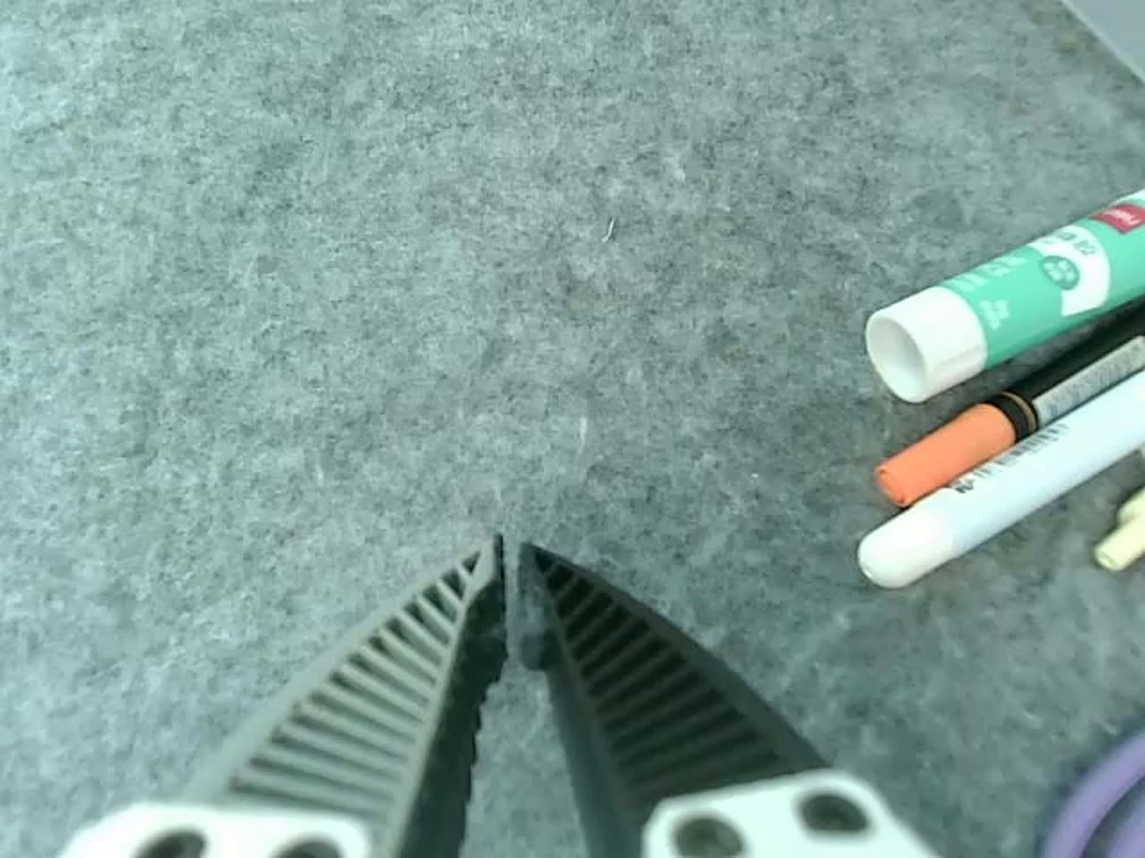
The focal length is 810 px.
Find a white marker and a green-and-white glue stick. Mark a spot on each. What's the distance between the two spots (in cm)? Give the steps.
White marker: pixel (1002, 506), depth ≈ 14.8 cm
Green-and-white glue stick: pixel (1020, 295), depth ≈ 15.3 cm
Gap across the image ≈ 4.0 cm
Depth gap = 15.3 − 14.8 = 0.5 cm
Distance = √(gap across the image² + depth gap²) = √(4.0² + 0.5²) = 4.0 cm
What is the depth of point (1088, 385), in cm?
15.6
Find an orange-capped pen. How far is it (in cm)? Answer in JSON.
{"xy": [1002, 424], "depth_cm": 15.4}
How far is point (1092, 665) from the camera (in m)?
0.15
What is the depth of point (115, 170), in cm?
17.9
